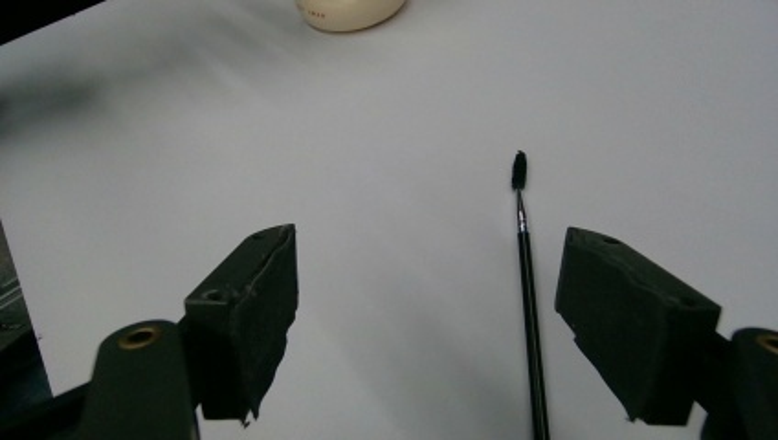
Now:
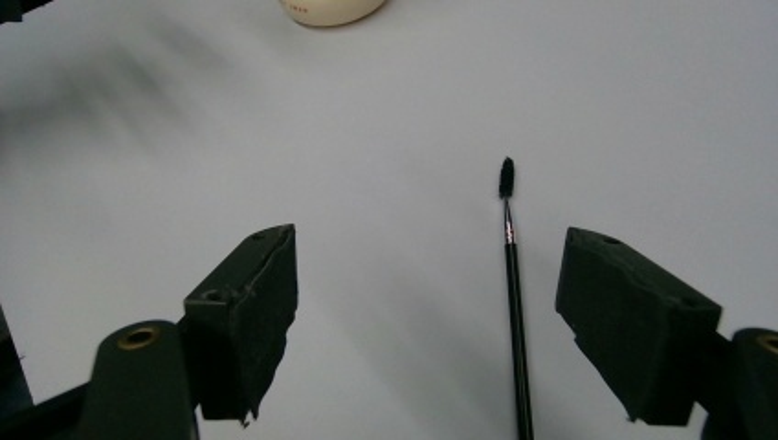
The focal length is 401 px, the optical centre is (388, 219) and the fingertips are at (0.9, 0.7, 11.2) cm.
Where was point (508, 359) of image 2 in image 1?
[520, 351]
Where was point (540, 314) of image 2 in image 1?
[549, 309]
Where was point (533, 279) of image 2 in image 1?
[544, 271]
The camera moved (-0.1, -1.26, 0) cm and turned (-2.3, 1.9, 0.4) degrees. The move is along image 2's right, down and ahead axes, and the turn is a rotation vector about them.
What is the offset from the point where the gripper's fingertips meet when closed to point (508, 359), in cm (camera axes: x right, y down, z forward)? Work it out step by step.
Match in image 1: (520, 351)
Lens distortion: small
With the camera's turn undone = (520, 351) rotated by (2.3, -1.9, -0.4) degrees = (505, 331)
Disparity in y = 331 - 359 = -28 px
Pixels from centre = 331 - 219 = 112 px
Depth = (focal length * move down - pixels from centre * move ahead) / disparity = (401 * (-1.26) - 112 * 0) / (-28) = (-505.26 - 0) / (-28) = -505.26 / (-28) = 18.0 cm
Right of the camera = (x - centre x) * depth / focal length = (508 - 388) * 18.0 / 401 = 5.4 cm
Down from the camera = (y - centre y) * depth / focal length = (359 - 219) * 18.0 / 401 = 6.3 cm
From the fingertips = (right, down, depth) - fingertips = (5.4, 6.3, 18.0) - (0.9, 0.7, 11.2) = (4.5, 5.6, 6.8) cm
Between the fingers? no
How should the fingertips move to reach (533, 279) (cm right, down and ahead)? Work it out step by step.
Match in image 1: (544, 271)
Lens distortion: small
With the camera's turn undone = (544, 271) rotated by (2.3, -1.9, -0.4) degrees = (529, 253)
Disparity in y = 253 - 279 = -26 px
Pixels from centre = 253 - 219 = 34 px
Depth = (focal length * move down - pixels from centre * move ahead) / disparity = (401 * (-1.26) - 34 * 0) / (-26) = (-505.26 - 0) / (-26) = -505.26 / (-26) = 19.4 cm
Right of the camera = (x - centre x) * depth / focal length = (533 - 388) * 19.4 / 401 = 7.0 cm
Down from the camera = (y - centre y) * depth / focal length = (279 - 219) * 19.4 / 401 = 2.9 cm
From the fingertips = (right, down, depth) - fingertips = (7.0, 2.9, 19.4) - (0.9, 0.7, 11.2) = (6.1, 2.2, 8.2) cm
Between the fingers? no
